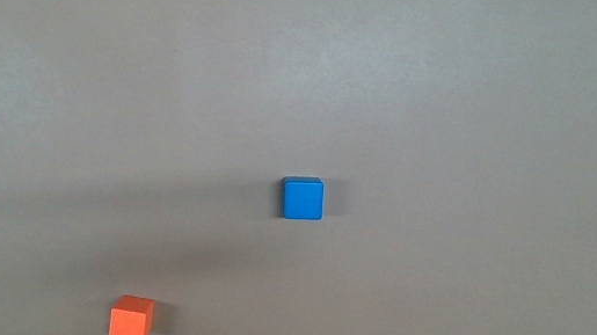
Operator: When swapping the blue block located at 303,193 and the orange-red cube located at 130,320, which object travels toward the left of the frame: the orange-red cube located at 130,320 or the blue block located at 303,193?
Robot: The blue block
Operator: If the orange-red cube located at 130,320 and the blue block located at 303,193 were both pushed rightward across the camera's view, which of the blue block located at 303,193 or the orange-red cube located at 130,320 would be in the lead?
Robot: The blue block
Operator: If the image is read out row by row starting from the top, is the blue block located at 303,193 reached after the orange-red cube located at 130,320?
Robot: No
